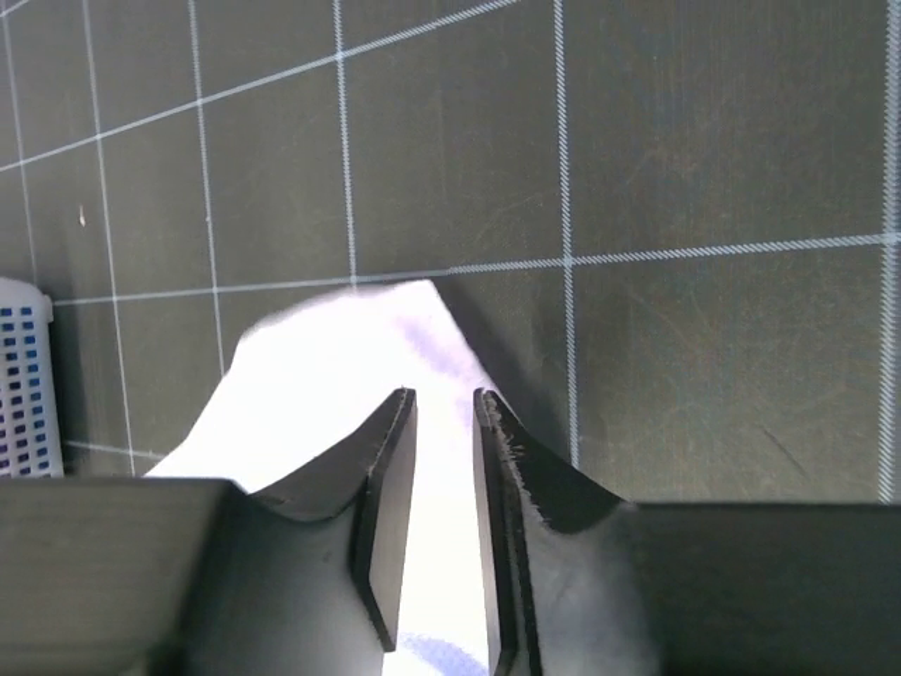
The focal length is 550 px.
- From the wrist camera, does the towel near (320, 362) show up left or right of the gripper?
- Left
